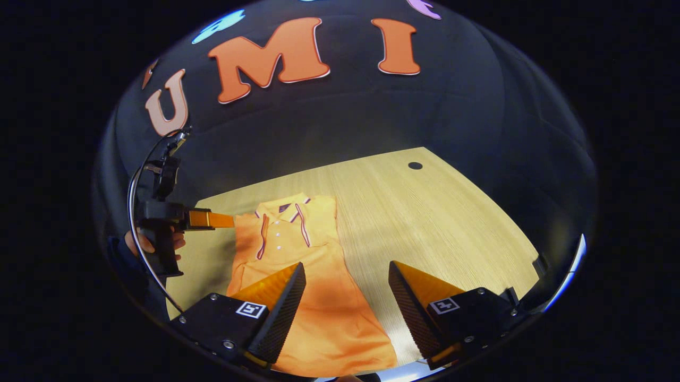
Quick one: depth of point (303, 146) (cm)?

57.8 cm

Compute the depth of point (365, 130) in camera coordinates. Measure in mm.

575 mm

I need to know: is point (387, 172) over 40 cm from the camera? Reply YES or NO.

YES

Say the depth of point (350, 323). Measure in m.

0.206 m

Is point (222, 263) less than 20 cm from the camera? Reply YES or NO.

NO

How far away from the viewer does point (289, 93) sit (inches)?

16.1 in

